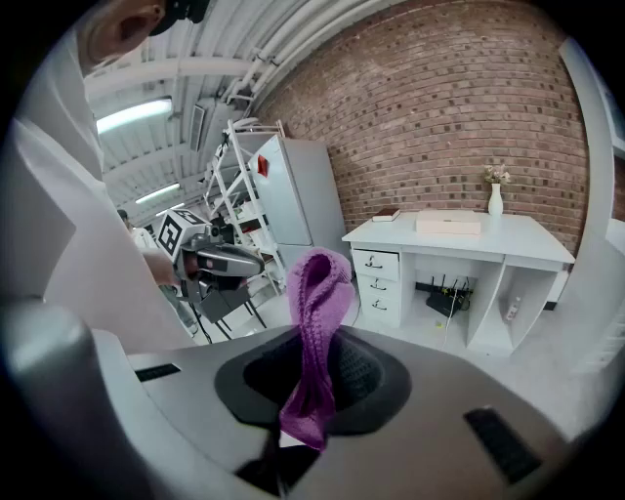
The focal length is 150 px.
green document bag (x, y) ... Not in frame.
